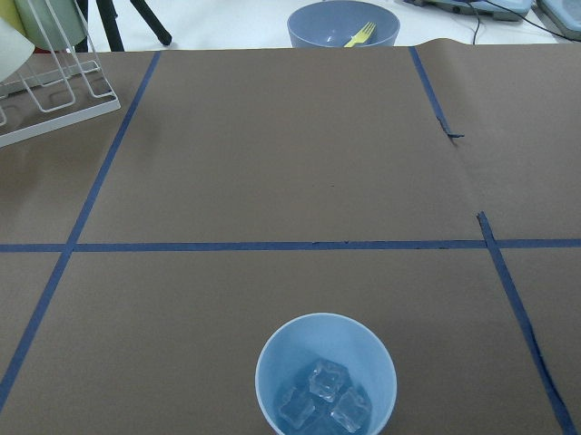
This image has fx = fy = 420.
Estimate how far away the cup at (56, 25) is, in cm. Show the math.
Actual size ~ 6.8 cm
Edges: (24, 25), (83, 25)
Size in pixels = 83 - 24 = 59 px
Distance from the camera = focal length * actual size / size in pixels = 420 * 6.8 / 59 = 48.4 cm
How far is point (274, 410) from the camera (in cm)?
26.5
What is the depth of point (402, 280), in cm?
37.0
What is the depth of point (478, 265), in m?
0.38
